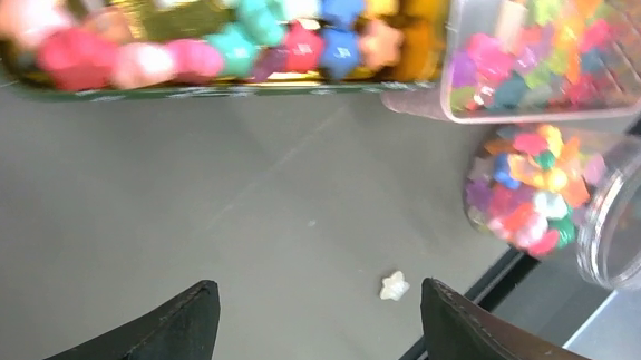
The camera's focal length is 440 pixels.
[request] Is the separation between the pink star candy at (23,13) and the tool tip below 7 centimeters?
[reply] No.
